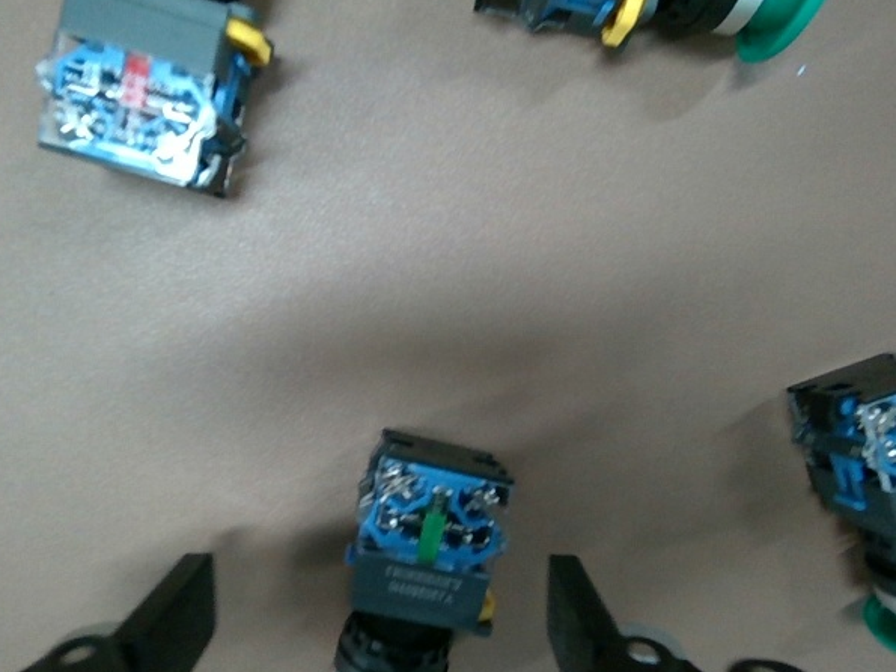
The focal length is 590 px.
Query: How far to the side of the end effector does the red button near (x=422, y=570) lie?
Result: Right: 11 millimeters
